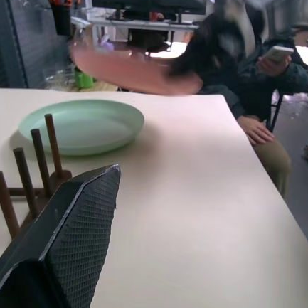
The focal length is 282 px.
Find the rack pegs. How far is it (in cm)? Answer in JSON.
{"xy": [27, 179], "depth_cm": 26.2}
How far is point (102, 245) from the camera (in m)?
0.08
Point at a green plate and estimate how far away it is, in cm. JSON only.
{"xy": [82, 125], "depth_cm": 50.7}
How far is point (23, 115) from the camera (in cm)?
52.3
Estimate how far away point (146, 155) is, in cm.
42.9
